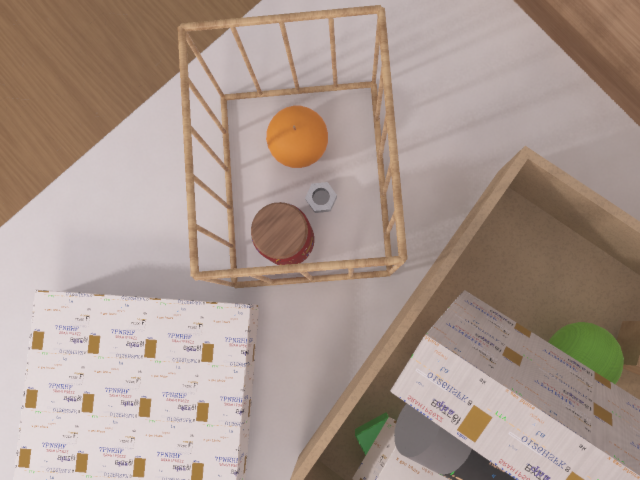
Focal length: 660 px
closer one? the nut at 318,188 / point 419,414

Point 419,414

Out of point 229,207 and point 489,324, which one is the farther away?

Point 229,207

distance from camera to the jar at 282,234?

0.674 m

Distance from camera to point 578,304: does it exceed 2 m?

No

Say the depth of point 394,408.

0.742 m

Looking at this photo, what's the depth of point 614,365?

0.663 m

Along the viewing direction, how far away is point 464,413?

0.519 m

